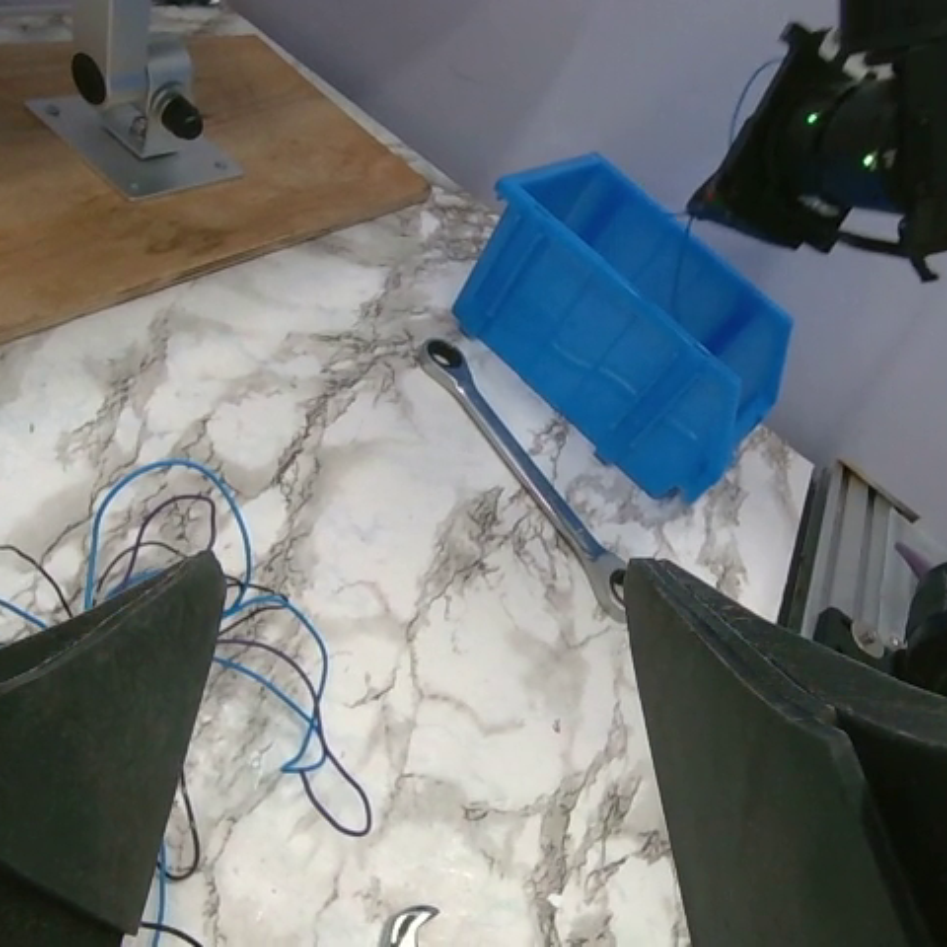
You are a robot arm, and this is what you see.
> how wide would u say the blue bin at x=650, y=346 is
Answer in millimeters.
235 millimeters.
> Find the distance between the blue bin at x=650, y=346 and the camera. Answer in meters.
0.496 meters.
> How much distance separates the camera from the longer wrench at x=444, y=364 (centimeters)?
53.6 centimeters.
